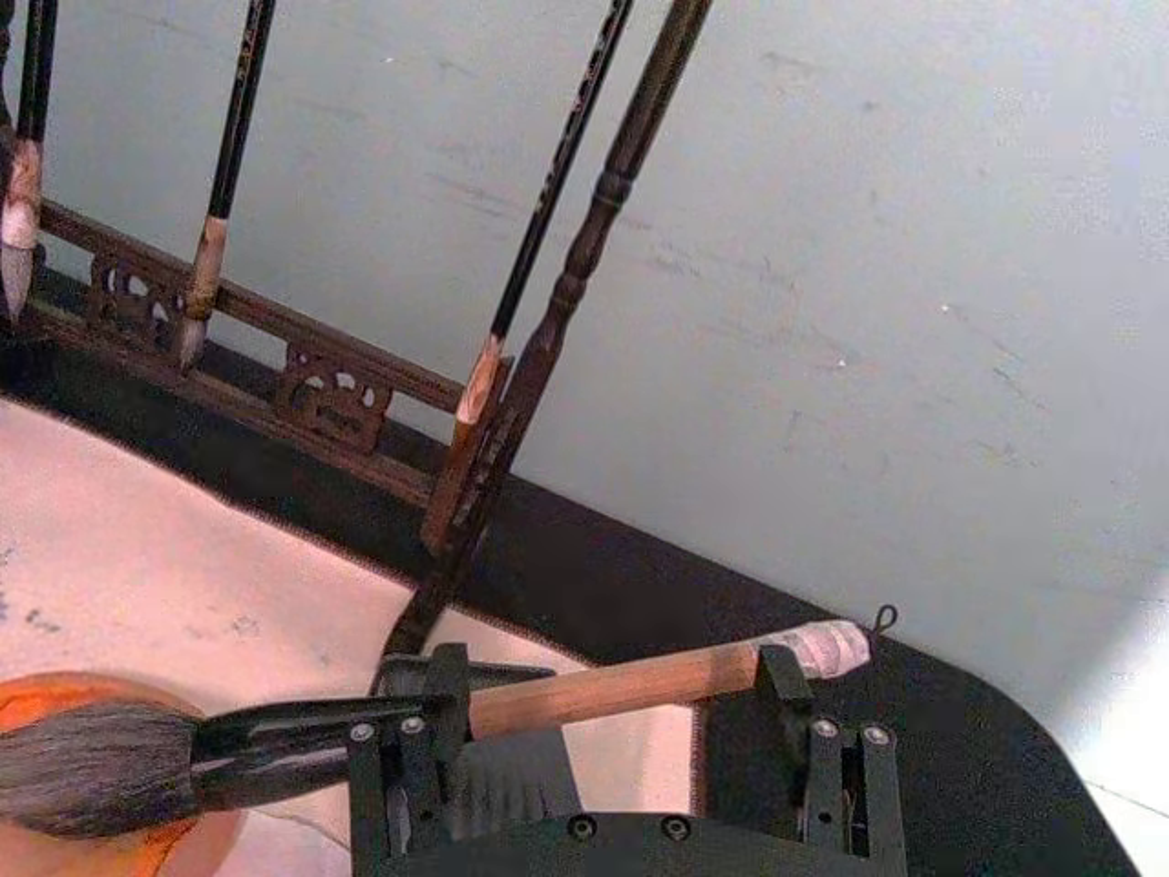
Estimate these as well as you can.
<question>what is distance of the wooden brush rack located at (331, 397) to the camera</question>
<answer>About 0.310 m.</answer>
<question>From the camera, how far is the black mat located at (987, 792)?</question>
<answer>About 0.379 m.</answer>
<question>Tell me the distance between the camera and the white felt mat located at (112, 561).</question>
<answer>About 0.287 m.</answer>
